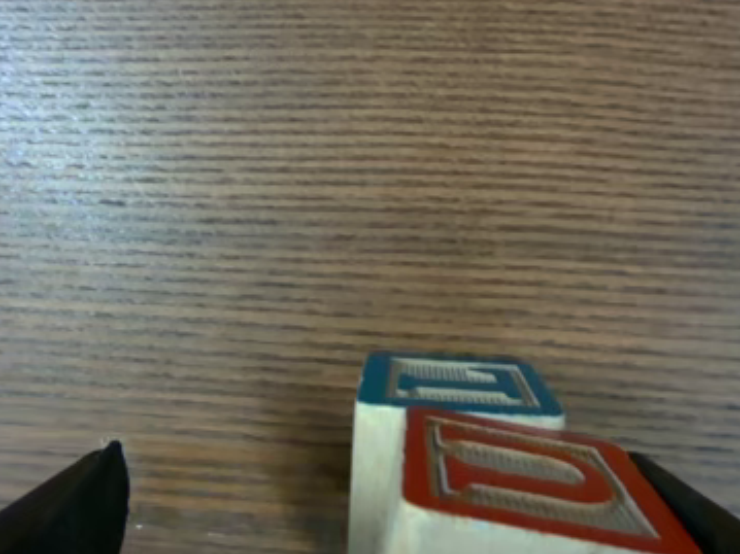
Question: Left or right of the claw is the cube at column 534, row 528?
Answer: right

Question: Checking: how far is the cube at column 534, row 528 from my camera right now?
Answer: 62 mm

